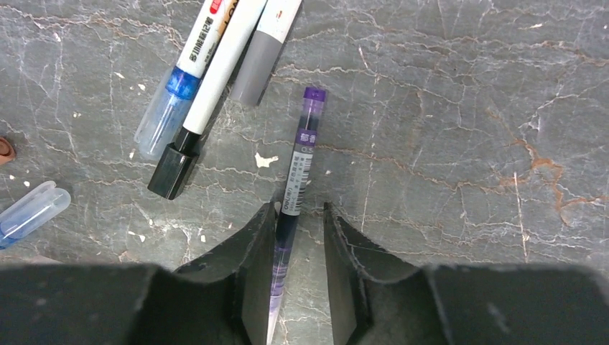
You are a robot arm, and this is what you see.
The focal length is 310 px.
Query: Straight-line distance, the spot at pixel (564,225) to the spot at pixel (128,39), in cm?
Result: 22.8
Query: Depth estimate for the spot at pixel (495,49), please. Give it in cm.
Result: 13.7
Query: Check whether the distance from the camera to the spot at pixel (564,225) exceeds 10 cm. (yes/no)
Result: yes
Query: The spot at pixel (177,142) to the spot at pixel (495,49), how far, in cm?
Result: 14.7
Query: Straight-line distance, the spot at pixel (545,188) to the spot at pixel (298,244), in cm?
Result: 12.5
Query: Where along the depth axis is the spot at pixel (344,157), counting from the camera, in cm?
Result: 14.8
